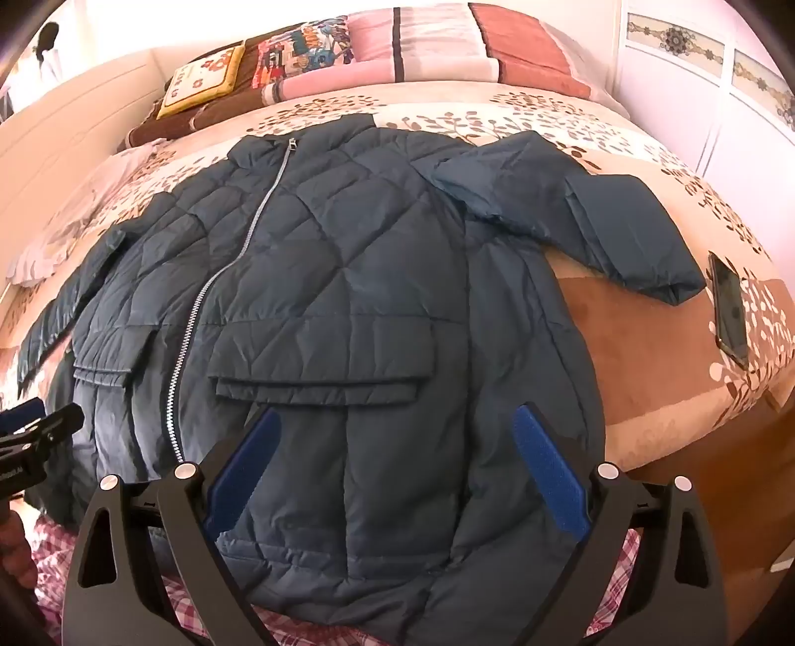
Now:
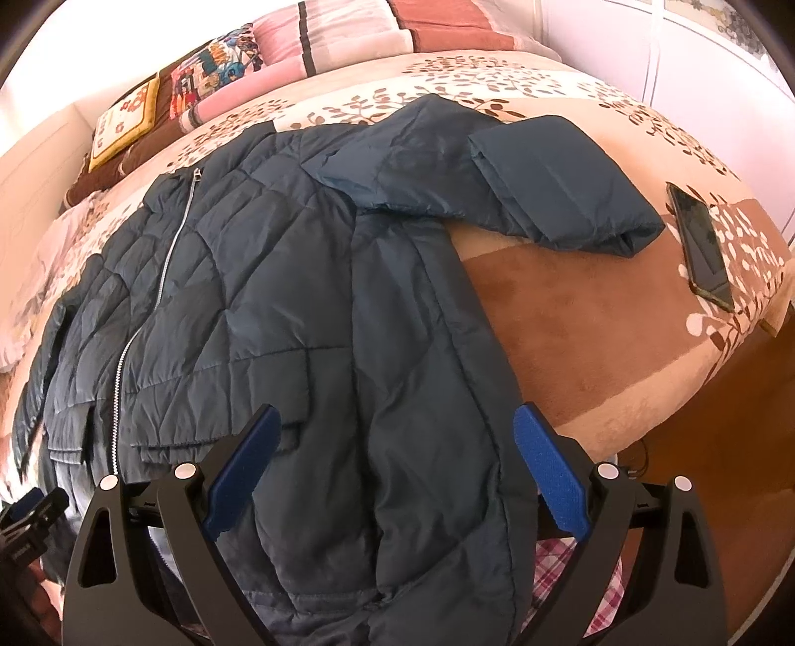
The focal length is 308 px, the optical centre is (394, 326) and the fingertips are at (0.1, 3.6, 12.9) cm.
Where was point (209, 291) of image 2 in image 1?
[323, 248]
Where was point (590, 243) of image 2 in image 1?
[649, 287]
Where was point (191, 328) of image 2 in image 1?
[306, 275]
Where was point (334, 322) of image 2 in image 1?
[456, 303]
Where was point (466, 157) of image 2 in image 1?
[560, 195]
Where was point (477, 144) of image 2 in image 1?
[572, 187]
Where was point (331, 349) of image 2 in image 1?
[452, 323]
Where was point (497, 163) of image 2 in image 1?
[587, 206]
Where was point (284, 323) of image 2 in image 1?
[414, 292]
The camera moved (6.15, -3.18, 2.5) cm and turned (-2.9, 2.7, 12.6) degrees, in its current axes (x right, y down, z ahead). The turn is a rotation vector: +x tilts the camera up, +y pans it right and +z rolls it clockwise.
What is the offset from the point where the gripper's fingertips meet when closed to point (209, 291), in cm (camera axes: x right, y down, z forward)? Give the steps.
Same point in image 1: (323, 248)
Lens distortion: too large to triangulate
Depth ~ 20.7 cm
Right of the camera ~ -14.4 cm
Down from the camera ~ -2.7 cm
Offset = (right, down, depth) - fingertips = (-14.4, -2.7, 20.7) - (0.1, 3.6, 12.9) = (-14.5, -6.3, 7.8) cm
Between the fingers? no
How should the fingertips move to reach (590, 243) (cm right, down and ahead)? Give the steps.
Same point in image 1: (649, 287)
Lens distortion: too large to triangulate
Depth ~ 18.0 cm
Right of the camera ~ 13.9 cm
Down from the camera ~ -5.8 cm
Offset = (right, down, depth) - fingertips = (13.9, -5.8, 18.0) - (0.1, 3.6, 12.9) = (13.8, -9.4, 5.1) cm
Between the fingers? no
